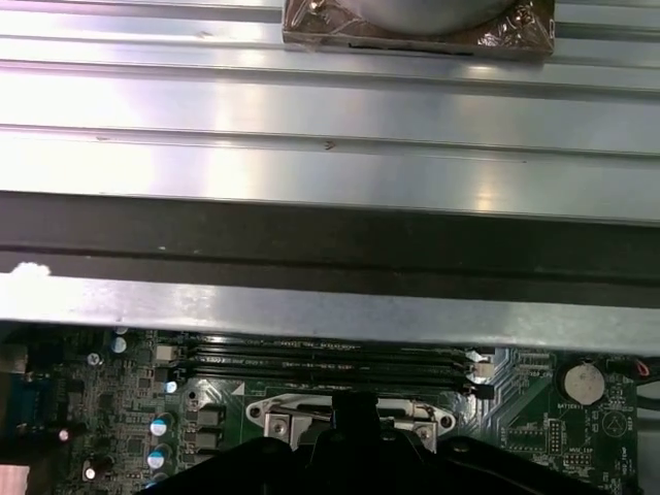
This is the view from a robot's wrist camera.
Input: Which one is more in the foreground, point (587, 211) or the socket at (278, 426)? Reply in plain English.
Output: In the comparison between point (587, 211) and the socket at (278, 426), the closer to the camera is the socket at (278, 426).
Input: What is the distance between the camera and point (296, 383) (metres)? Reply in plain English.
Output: Point (296, 383) is at a depth of 0.201 metres.
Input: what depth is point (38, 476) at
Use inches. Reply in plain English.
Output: From the lens, point (38, 476) is about 7.0 inches away.
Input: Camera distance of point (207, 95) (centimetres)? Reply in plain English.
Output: The distance from the camera to point (207, 95) is 24.3 centimetres.
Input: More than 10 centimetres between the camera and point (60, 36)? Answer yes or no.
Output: Yes.
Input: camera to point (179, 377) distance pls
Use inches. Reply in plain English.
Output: The distance between the lens and point (179, 377) is 7.8 inches.
